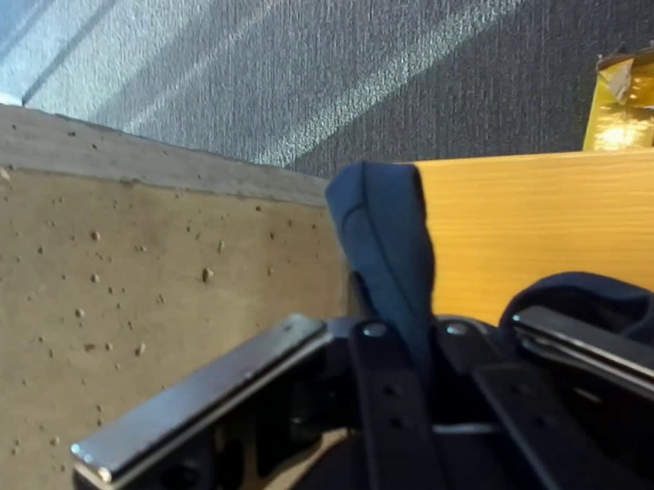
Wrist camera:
| farther from viewpoint the surface at (303, 211) vs the surface at (12, 462) | surface at (303, 211) |
| estimated depth of the surface at (280, 114) (cm) | 126 |
| the surface at (235, 404) range from camera (cm) | 10 |
| the surface at (461, 50) depth from viewpoint (cm) | 107 |
| the surface at (492, 242) distance to camera (cm) | 34 |
| spatial distance the surface at (269, 303) to the surface at (461, 50) (cm) | 93 |
| distance camera to the surface at (269, 303) (cm) | 29 |
| the surface at (303, 211)–the surface at (12, 462) distance (cm) | 19 |
